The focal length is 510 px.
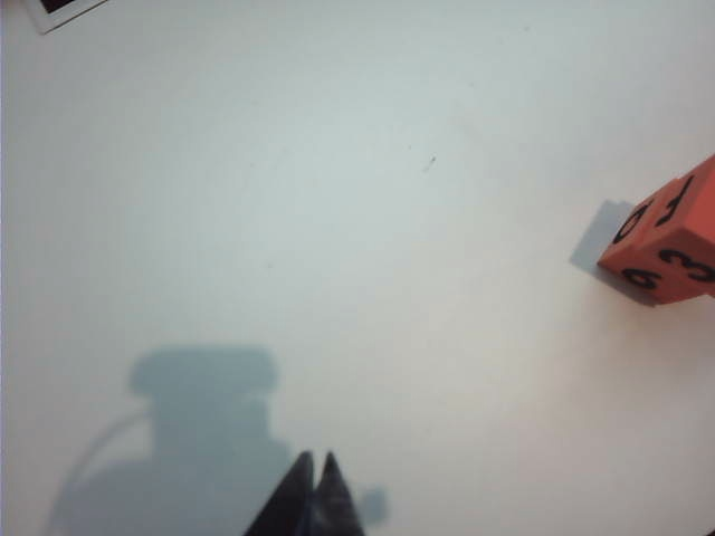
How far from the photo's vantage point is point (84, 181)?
376 millimetres

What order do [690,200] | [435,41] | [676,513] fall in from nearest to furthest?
[690,200]
[676,513]
[435,41]

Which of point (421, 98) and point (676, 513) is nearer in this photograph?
point (676, 513)

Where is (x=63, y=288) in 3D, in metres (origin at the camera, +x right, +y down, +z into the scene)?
(-0.214, 0.014, 0.360)

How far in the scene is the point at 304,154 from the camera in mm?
373

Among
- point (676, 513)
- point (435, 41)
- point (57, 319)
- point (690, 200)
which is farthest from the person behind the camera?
point (435, 41)

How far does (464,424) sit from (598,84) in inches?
10.38

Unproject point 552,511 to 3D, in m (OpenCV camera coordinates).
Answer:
(0.115, 0.150, 0.315)

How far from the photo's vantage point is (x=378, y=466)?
32.5 cm

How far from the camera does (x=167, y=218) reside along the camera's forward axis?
0.367 meters

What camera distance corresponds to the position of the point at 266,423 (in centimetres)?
33.4

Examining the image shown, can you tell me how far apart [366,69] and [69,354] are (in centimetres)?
29.4

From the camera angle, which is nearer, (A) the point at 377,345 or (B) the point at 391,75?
(A) the point at 377,345

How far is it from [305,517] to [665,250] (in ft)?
0.843

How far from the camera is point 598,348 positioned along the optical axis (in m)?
0.335

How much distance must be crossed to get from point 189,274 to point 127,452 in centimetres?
12.3

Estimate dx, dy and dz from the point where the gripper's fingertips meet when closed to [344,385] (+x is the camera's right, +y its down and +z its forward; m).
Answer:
(-0.006, 0.040, 0.242)

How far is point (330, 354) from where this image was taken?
34.2cm

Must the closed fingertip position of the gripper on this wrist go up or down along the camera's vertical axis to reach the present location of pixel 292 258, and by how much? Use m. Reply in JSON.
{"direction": "up", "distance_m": 0.046}

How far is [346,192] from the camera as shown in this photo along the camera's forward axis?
0.366 m

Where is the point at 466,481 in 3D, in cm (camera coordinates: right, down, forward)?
(6.3, 13.4, 32.1)

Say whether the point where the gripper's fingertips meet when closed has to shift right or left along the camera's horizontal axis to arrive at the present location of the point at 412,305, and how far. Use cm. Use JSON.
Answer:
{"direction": "right", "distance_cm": 4.1}

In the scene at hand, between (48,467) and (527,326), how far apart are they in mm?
330

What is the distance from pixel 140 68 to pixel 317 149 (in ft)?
0.509

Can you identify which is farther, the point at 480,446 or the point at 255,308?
the point at 255,308

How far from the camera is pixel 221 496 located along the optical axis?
0.325 m

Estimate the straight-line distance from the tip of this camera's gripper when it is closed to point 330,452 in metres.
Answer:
0.248
